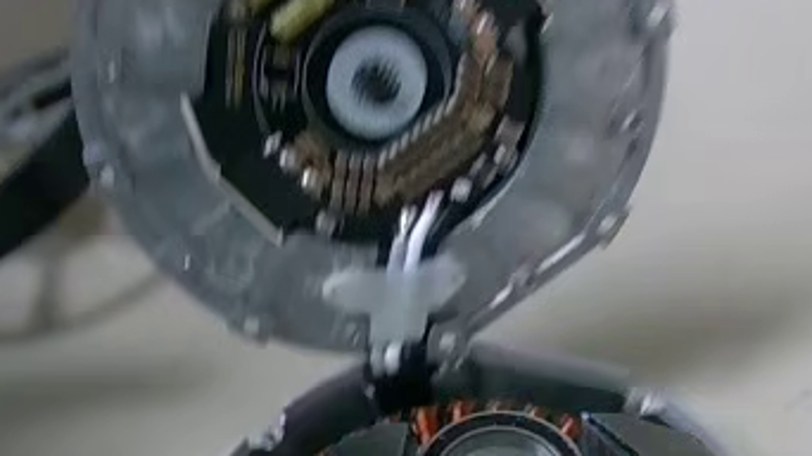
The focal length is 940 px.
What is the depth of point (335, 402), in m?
0.144
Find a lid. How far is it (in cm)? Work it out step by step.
Pixel: (378, 15)
Edges: (74, 71), (663, 71)
Span in the image = 663 - 74 = 589 px
Actual span ≈ 8.4 cm
Distance from the camera = focal length · actual span / span in the image = 940 · 8.4 / 589 = 13.4 cm
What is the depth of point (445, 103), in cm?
13.6
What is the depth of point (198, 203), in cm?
13.8
